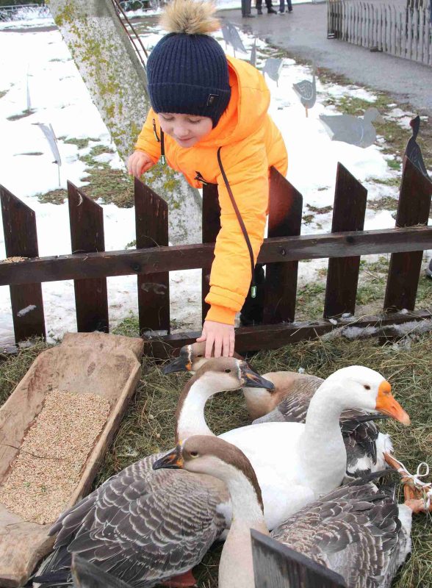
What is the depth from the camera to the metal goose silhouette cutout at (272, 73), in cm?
731.2
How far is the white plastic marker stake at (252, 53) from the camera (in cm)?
773.4
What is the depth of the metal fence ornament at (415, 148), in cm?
381.8
